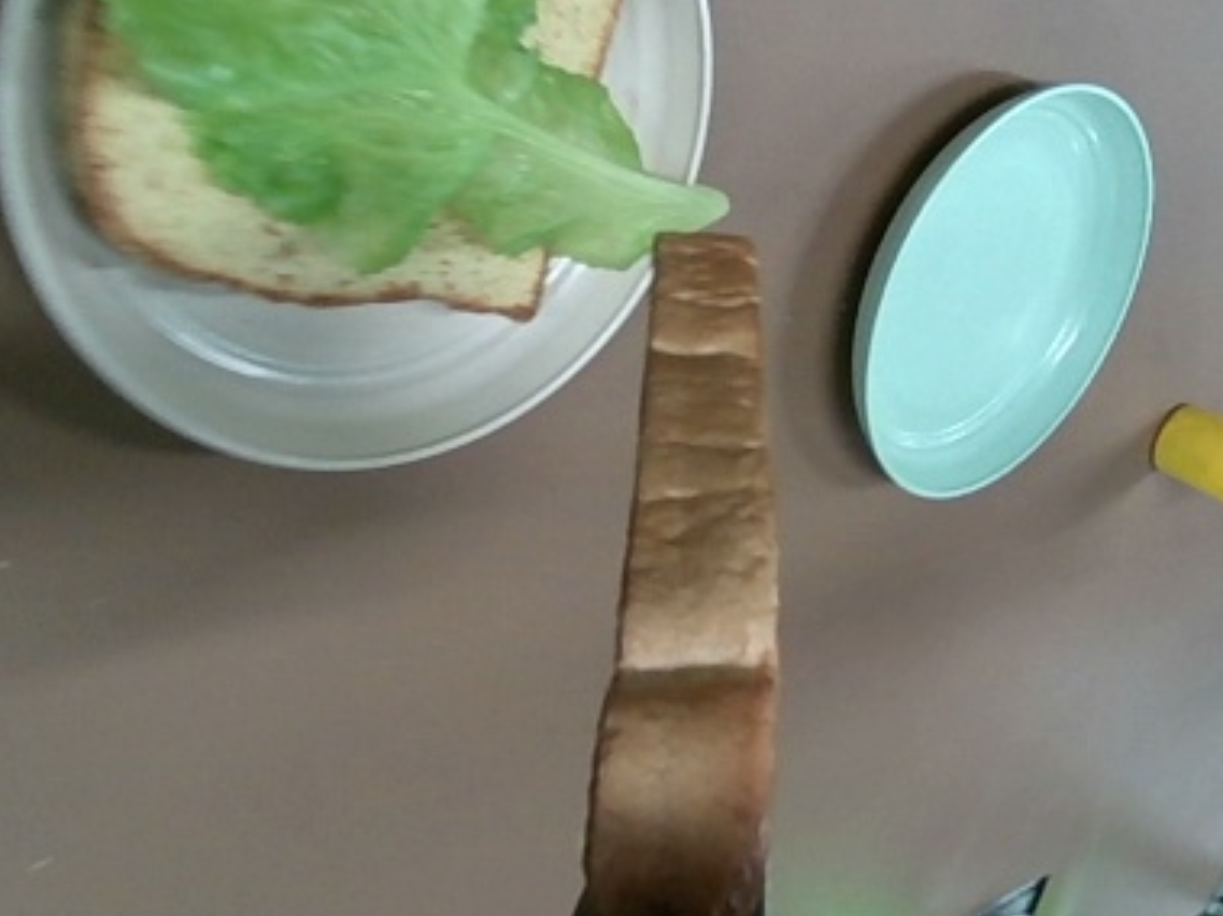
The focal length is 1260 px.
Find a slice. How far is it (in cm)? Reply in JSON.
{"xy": [150, 198], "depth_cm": 30.2}
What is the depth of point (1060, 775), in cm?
96.9
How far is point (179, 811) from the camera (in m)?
0.409
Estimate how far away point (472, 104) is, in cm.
32.5
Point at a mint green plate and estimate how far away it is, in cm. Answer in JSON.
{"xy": [1011, 259], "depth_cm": 59.4}
